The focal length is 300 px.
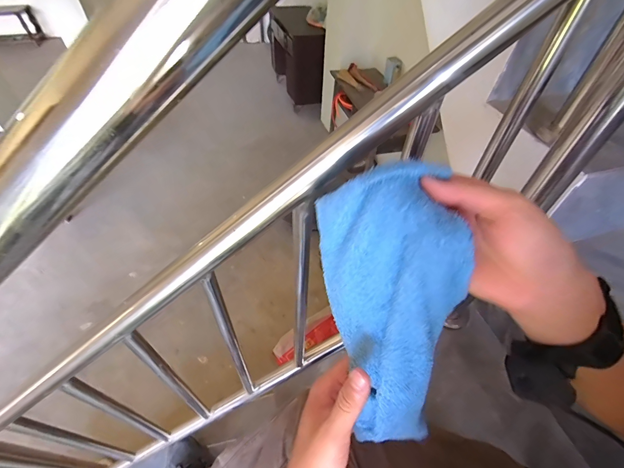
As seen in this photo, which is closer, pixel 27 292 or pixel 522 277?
pixel 522 277

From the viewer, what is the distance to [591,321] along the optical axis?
223mm

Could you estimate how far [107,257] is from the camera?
6.499 ft

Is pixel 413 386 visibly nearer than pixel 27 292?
Yes

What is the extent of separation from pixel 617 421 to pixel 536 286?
0.21 metres

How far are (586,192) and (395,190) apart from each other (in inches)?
18.95

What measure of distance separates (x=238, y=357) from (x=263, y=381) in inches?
8.65

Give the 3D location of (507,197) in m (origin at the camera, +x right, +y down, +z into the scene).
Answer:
(0.137, -0.026, 0.211)

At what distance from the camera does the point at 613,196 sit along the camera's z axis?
52.8 centimetres

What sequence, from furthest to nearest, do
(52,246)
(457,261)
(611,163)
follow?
1. (52,246)
2. (611,163)
3. (457,261)

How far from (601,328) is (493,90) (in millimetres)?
498

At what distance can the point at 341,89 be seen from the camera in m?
2.23

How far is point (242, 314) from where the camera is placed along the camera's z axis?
5.629ft

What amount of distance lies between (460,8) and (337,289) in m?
0.68

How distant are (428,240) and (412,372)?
0.442ft

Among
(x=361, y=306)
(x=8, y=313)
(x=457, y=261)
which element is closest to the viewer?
(x=457, y=261)

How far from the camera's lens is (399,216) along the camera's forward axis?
0.21m

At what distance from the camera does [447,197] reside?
0.22 meters

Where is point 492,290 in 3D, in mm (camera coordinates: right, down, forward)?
(139, 44, 231)

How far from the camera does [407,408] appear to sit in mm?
294

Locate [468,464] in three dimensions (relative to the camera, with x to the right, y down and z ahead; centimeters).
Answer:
(22.2, 32.6, 42.6)

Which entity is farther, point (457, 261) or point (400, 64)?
point (400, 64)

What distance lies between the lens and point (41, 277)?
6.304ft
